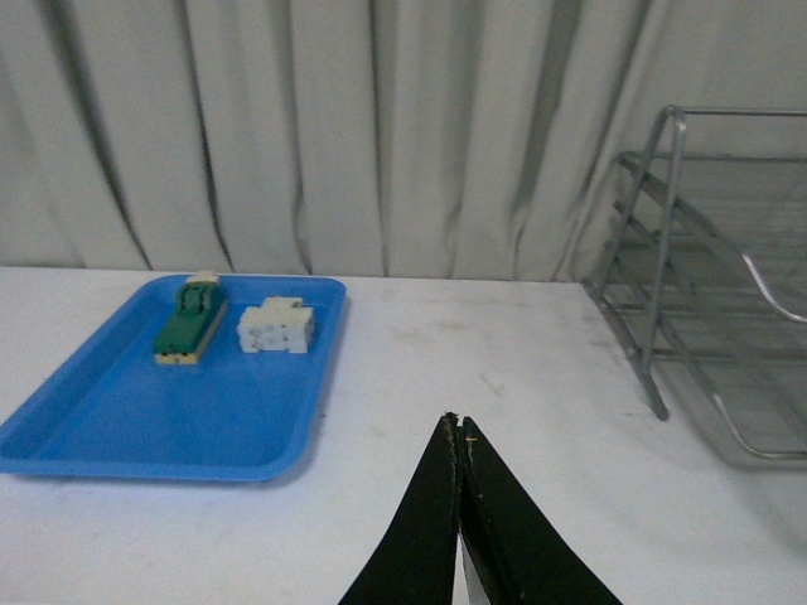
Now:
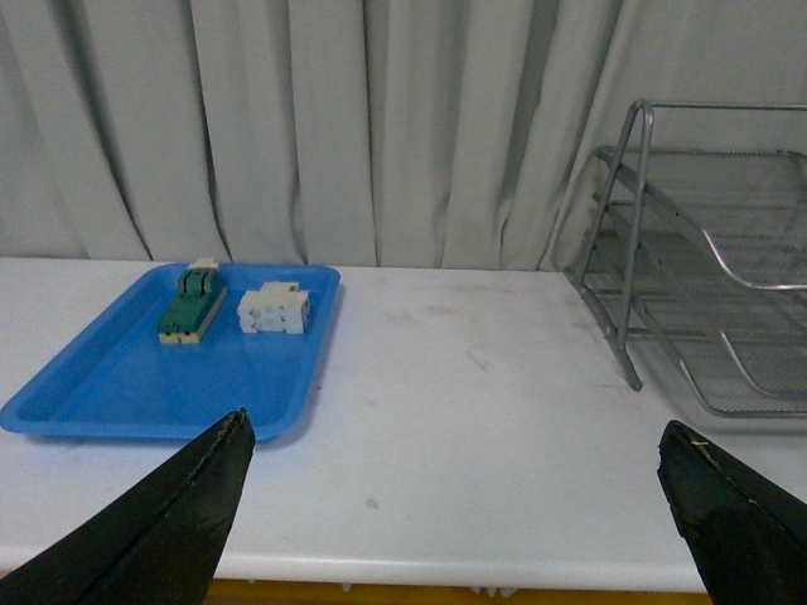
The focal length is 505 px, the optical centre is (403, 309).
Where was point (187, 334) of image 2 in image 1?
[184, 355]
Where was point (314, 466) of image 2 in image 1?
[317, 508]
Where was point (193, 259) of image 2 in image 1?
[192, 269]
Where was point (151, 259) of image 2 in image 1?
[150, 268]
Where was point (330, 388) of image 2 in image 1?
[335, 416]
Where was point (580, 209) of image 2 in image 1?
[600, 218]
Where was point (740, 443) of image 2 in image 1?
[778, 482]
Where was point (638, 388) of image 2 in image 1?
[665, 417]
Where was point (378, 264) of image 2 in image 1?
[386, 274]
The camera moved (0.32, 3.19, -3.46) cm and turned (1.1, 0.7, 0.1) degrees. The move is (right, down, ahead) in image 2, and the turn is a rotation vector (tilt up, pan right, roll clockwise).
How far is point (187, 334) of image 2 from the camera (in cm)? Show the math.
Match in image 1: (184, 355)
Lens distortion: small
Without the rotation = (184, 355) rotated by (-1.1, -0.7, -0.1) degrees = (176, 365)
Disparity in y = 365 - 334 = 31 px
Pixels from centre = 365 - 309 = 56 px
Depth = (focal length * move down - pixels from centre * move ahead) / disparity = (505 * 3.19 - 56 * (-3.46)) / 31 = (1610.95 - (-193.76)) / 31 = 1804.71 / 31 = 58.2 cm
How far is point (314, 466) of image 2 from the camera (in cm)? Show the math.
Match in image 1: (317, 508)
Lens distortion: small
Without the rotation = (317, 508) rotated by (-1.1, -0.7, -0.1) degrees = (310, 520)
Disparity in y = 520 - 466 = 54 px
Pixels from centre = 520 - 309 = 211 px
Depth = (focal length * move down - pixels from centre * move ahead) / disparity = (505 * 3.19 - 211 * (-3.46)) / 54 = (1610.95 - (-730.06)) / 54 = 2341.01 / 54 = 43.4 cm
